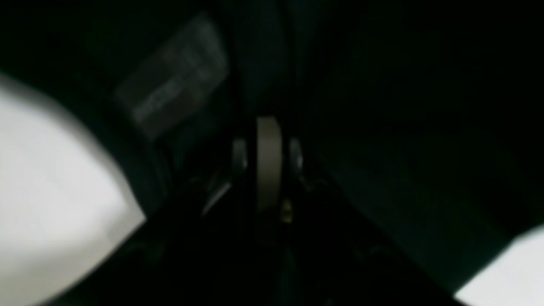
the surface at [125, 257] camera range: 5.8 cm
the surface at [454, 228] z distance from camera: 13.4 cm
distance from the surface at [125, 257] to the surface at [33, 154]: 8.7 cm
